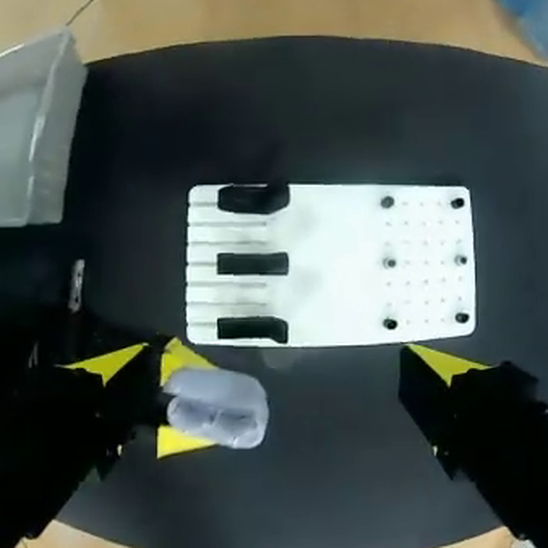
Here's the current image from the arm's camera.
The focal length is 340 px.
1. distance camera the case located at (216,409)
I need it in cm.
I'd estimate 15 centimeters.
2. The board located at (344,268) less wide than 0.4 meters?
Yes.
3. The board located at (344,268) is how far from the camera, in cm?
About 33 centimeters.
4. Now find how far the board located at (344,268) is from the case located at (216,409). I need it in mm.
roughly 207 millimeters
